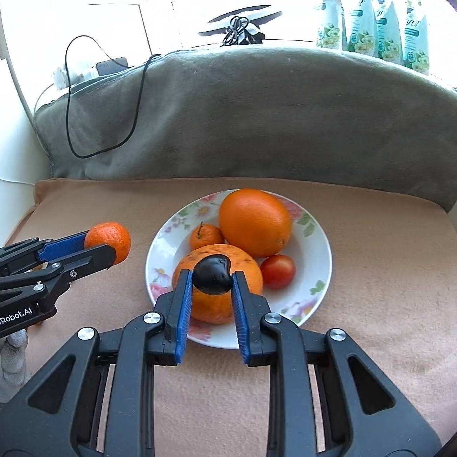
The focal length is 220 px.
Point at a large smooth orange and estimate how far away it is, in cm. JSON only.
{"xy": [255, 223], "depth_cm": 18.6}
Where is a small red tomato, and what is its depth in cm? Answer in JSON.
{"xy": [278, 269], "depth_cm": 18.2}
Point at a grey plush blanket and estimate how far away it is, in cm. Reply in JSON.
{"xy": [257, 111], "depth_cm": 21.4}
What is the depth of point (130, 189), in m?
0.36
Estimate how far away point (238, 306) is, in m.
0.09
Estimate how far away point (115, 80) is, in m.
0.24
